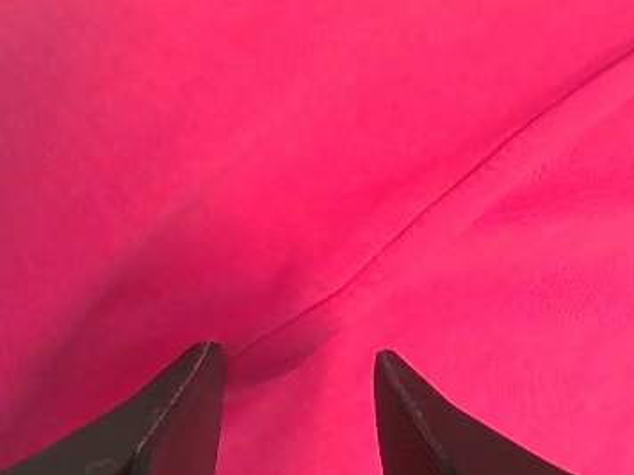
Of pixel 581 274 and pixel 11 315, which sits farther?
pixel 581 274

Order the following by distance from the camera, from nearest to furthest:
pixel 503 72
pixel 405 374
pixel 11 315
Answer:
pixel 405 374 < pixel 11 315 < pixel 503 72

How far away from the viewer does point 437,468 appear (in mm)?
82

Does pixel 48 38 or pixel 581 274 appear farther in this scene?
pixel 581 274

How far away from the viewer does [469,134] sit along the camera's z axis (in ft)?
0.550

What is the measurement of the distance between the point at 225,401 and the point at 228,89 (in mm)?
73

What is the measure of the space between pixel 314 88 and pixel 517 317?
0.281 feet

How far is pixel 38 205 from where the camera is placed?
139 mm

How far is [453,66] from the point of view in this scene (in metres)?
0.161

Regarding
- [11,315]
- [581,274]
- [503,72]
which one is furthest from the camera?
[581,274]

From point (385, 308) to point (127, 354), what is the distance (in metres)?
0.064

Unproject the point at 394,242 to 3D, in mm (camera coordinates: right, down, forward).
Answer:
(19, 1, 169)

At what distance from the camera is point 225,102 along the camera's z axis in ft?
0.480

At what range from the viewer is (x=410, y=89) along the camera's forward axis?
0.159 metres

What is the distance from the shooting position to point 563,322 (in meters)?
0.196

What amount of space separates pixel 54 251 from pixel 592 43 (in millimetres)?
133

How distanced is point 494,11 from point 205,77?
6.7cm

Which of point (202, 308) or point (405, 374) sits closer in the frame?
point (405, 374)

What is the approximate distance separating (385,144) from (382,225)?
19mm

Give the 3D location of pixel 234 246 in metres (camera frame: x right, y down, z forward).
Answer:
(-0.019, 0.002, 0.156)

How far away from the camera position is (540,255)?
186mm

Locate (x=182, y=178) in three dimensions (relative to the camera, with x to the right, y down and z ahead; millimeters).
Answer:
(-28, -12, 148)

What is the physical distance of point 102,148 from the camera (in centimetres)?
14.1
